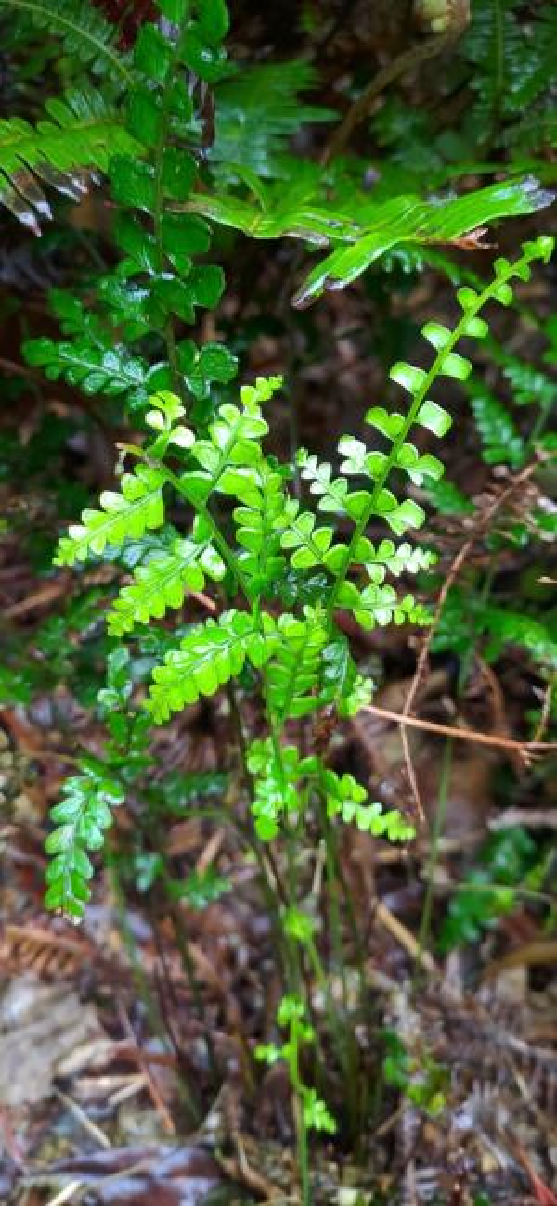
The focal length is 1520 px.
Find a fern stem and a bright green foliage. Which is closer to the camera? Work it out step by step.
Fern stem: at (435, 854), depth ~ 56.5 cm
Bright green foliage: at (78, 835), depth ~ 41.8 cm
Depths: 41.8 < 56.5
Closer: bright green foliage
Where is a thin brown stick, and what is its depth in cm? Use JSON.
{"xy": [455, 574], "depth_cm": 50.8}
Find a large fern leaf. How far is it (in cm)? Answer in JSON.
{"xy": [116, 516], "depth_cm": 37.8}
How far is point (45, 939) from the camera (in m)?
0.622
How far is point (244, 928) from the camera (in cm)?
64.9
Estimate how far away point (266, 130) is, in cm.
50.7
